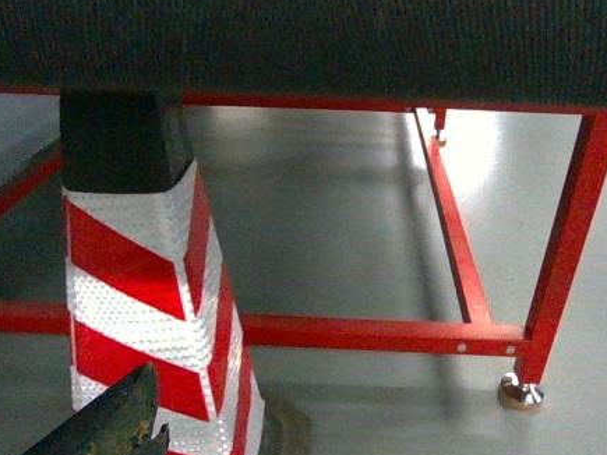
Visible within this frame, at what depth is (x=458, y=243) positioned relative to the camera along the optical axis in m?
1.071

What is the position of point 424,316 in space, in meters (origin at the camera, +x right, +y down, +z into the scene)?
(0.240, 0.175, 1.083)

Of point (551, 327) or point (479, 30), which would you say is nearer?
point (479, 30)

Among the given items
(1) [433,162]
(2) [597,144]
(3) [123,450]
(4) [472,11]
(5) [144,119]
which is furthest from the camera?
(1) [433,162]

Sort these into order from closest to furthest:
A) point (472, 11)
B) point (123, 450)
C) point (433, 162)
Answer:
point (123, 450)
point (472, 11)
point (433, 162)

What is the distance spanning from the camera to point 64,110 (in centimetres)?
48.1

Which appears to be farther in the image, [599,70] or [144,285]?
[144,285]

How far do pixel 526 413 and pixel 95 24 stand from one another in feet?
3.053

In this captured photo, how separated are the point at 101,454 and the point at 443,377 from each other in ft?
3.110

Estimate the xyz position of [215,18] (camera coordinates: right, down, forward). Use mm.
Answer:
(-18, -44, 122)

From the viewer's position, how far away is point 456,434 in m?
0.856

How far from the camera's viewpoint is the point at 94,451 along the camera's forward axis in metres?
0.077

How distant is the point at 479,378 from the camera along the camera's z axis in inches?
37.34

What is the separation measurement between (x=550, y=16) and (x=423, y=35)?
0.086ft

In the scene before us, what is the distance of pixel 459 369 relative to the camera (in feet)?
3.180

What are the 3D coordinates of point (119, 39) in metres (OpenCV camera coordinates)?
(-0.041, -0.042, 0.129)

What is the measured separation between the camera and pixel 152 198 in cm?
50.4

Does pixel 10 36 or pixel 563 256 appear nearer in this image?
pixel 10 36

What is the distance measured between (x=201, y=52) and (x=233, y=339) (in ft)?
1.889

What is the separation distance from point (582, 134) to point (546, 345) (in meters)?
0.333

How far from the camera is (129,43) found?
12.9 centimetres

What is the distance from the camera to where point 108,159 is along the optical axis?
0.492 m

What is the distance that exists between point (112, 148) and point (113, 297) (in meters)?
0.145
